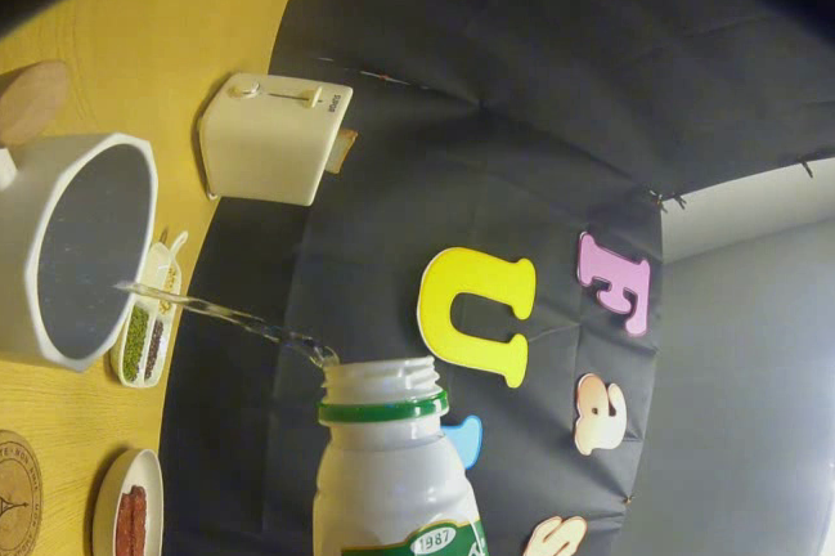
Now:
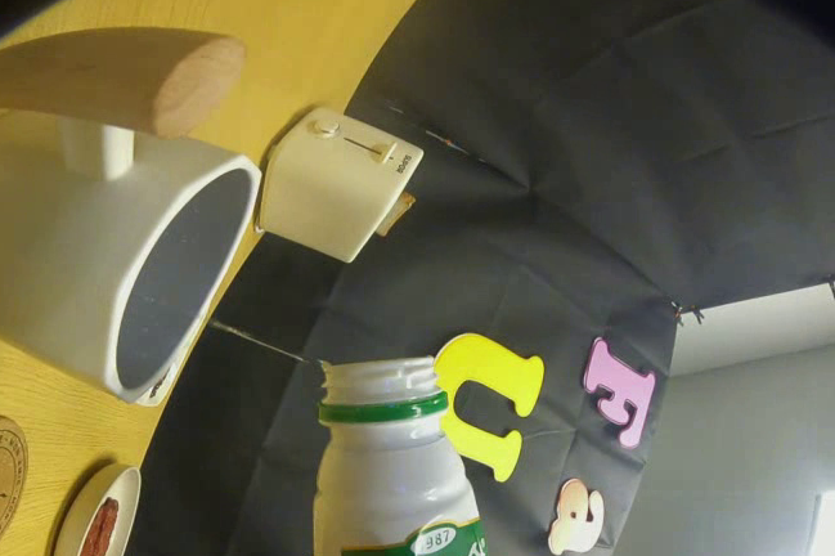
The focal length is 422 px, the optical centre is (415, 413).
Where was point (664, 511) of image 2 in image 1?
[687, 401]
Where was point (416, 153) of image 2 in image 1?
[345, 92]
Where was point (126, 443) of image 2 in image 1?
[135, 428]
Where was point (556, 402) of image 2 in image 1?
[554, 300]
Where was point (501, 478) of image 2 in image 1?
[513, 384]
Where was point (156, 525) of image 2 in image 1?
[186, 501]
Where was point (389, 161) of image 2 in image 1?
[318, 104]
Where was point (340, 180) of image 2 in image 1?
[276, 132]
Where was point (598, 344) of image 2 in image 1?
[584, 238]
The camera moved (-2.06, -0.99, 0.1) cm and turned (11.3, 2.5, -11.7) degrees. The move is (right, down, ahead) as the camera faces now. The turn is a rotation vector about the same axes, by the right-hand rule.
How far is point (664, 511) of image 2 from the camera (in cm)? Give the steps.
Same point in image 1: (687, 401)
Lens distortion: too large to triangulate
Depth by eye ≈ 194.8 cm
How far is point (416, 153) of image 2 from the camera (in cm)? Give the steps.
Same point in image 1: (345, 92)
Lens distortion: too large to triangulate
Depth by eye ≈ 44.8 cm
